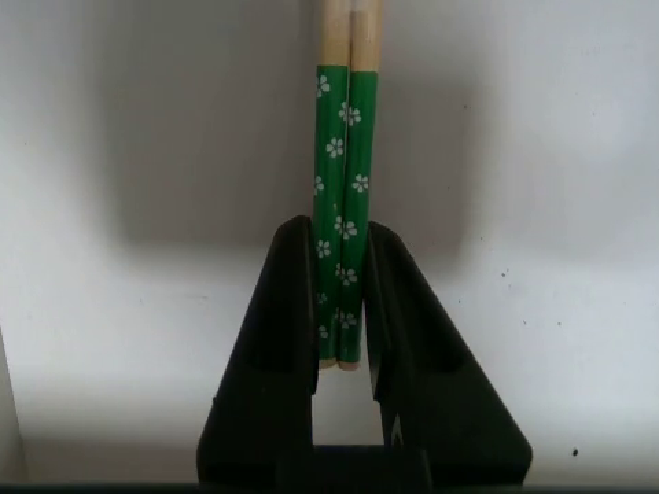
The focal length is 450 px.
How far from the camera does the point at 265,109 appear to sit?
0.399 feet

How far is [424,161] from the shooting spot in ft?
0.43

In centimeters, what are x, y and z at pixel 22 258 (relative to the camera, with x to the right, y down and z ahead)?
(-9.2, 0.4, 12.9)

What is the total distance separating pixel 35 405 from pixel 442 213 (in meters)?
0.15

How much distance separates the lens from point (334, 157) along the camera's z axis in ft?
0.35

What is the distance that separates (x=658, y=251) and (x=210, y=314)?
0.14m

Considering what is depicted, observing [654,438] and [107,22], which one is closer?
[107,22]

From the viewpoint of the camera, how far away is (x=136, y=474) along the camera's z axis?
0.539ft

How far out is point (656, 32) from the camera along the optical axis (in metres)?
0.12

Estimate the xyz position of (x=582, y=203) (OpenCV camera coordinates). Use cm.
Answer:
(7.6, -1.3, 13.9)

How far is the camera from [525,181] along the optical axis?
13.5 cm

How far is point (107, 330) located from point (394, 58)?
120mm

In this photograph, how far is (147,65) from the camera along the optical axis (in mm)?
115

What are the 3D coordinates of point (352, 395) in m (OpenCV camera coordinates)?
(0.007, 0.050, 0.153)

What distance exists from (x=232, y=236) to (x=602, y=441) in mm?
152

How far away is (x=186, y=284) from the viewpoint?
13.7 centimetres

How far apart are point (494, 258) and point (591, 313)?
39 millimetres

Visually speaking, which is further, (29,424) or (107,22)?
(29,424)

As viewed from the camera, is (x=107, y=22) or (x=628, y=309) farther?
(x=628, y=309)

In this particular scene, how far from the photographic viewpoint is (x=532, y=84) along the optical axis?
12.6 cm

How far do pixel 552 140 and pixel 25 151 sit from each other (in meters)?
0.15
